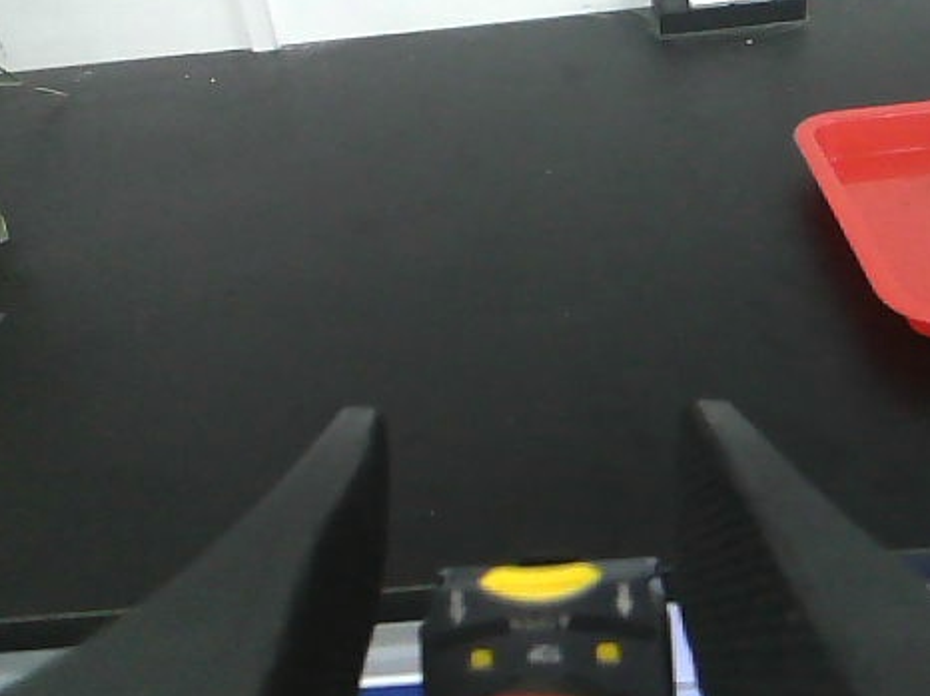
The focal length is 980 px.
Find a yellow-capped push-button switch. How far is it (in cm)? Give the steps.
Position in the image: (521, 583)
Edge pixels: (482, 587), (597, 581)
Size in pixels = sqrt((597 - 482)^2 + (587 - 581)^2) = 115 px
Physical size: about 1.4 cm
Distance from the camera = focal length * physical size / size in pixels = 980 * 1.4 / 115 = 11.9 cm
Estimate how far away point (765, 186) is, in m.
0.730
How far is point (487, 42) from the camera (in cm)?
103.5
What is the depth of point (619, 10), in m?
1.077
